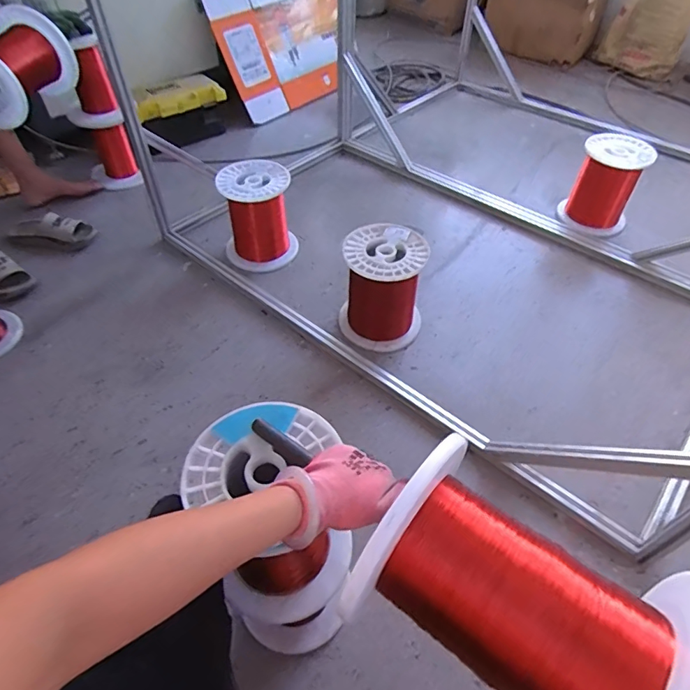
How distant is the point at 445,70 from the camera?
2296 mm

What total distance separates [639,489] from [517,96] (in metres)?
1.772

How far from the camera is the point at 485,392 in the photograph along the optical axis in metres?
1.147

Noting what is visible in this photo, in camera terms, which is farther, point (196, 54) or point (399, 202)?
point (196, 54)

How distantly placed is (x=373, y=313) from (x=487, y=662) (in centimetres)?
84.0

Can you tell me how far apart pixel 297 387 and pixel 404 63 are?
197.5 cm

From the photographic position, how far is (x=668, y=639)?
0.360 meters

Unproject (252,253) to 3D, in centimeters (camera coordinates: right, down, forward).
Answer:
(-26.6, -26.4, 139.2)

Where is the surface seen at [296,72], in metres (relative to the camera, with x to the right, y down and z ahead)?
(-0.211, -1.186, 2.105)

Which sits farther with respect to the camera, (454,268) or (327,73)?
(327,73)

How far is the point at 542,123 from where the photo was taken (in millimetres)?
1975

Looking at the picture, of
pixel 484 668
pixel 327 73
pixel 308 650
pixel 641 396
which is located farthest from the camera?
pixel 327 73

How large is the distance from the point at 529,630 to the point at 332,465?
0.680 feet

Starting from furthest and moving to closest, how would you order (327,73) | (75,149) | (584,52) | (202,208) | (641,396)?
(584,52), (327,73), (75,149), (202,208), (641,396)

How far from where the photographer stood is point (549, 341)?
125.8 centimetres

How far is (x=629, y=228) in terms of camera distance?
60.56 inches

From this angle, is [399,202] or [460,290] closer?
[460,290]

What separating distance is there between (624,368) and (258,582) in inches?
40.25

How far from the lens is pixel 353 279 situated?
1127 millimetres

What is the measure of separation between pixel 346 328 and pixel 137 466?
1.916 ft

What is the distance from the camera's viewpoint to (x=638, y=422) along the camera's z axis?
1083mm

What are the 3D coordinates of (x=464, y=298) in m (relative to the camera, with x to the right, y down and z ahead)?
(0.328, -0.128, 1.333)

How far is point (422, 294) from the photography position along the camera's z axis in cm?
131.4
